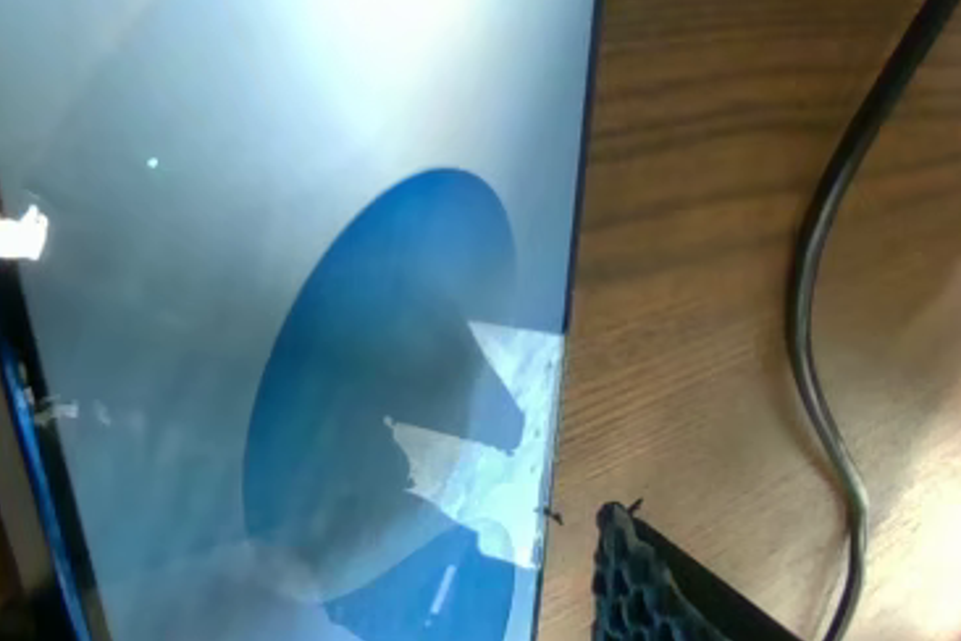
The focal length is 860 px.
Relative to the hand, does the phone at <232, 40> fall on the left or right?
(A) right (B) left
B

